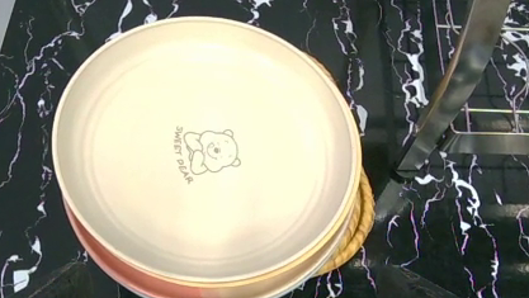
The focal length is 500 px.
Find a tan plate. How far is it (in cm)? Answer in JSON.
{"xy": [207, 146], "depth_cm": 34.2}
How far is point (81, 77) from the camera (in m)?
0.325
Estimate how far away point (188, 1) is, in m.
0.489
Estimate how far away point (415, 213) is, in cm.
40.5
